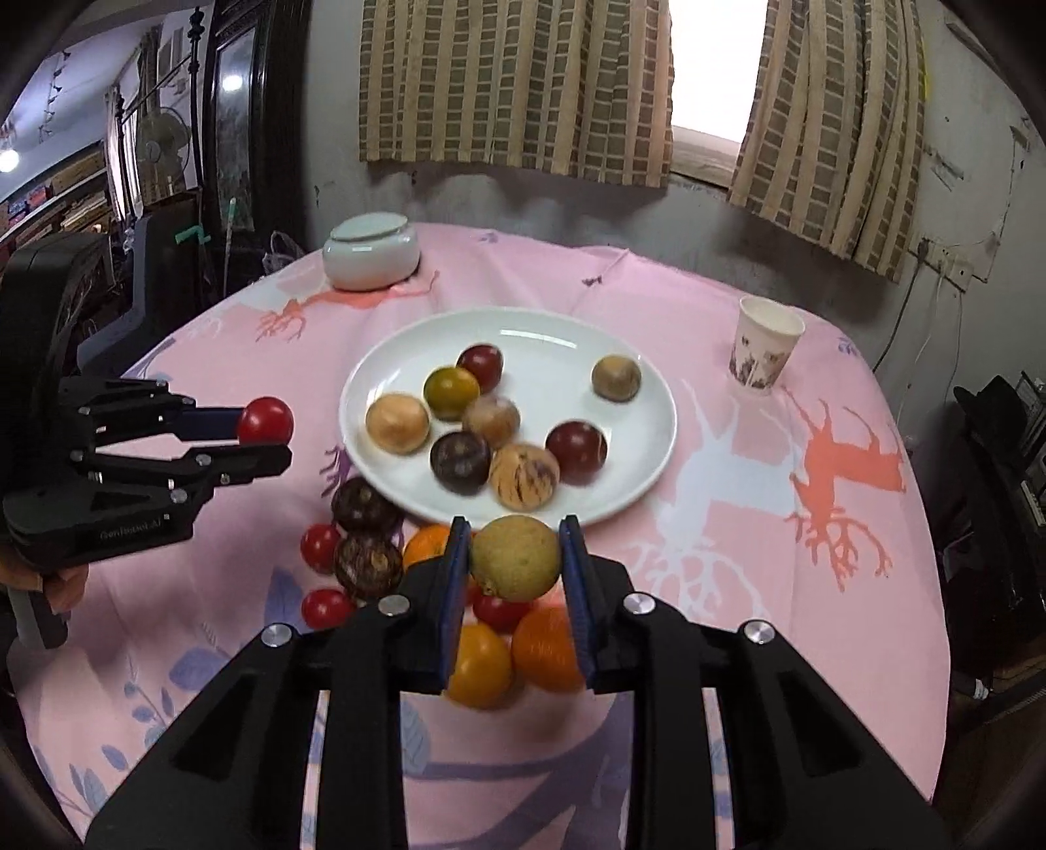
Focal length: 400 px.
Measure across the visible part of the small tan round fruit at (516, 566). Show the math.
Physical size ~ 2.6 cm
Edge pixels: (516, 514), (516, 603)
Size in the image = 603 - 514 = 89 px
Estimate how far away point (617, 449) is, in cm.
29.6
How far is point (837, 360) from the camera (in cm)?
41.2
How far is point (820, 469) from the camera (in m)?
0.278
